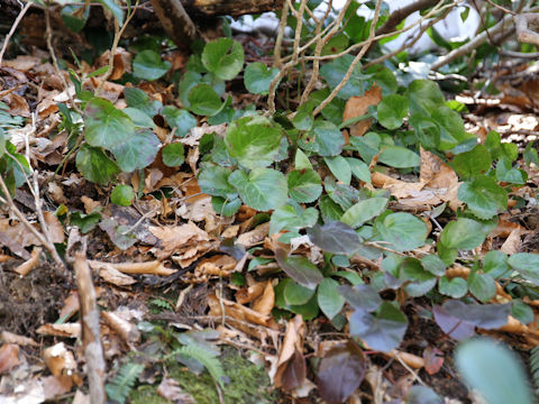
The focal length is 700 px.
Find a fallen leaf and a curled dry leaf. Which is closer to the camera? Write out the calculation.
Fallen leaf: at (362, 109), depth ≈ 92.2 cm
Curled dry leaf: at (292, 356), depth ≈ 63.5 cm
Compare the depths: 63.5 < 92.2
Closer to the camera: curled dry leaf
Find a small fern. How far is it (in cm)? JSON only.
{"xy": [203, 360], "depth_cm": 61.8}
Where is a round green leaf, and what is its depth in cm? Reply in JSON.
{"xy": [261, 187], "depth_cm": 74.3}
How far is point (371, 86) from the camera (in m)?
0.935
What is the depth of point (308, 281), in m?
0.661
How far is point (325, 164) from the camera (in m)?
0.856
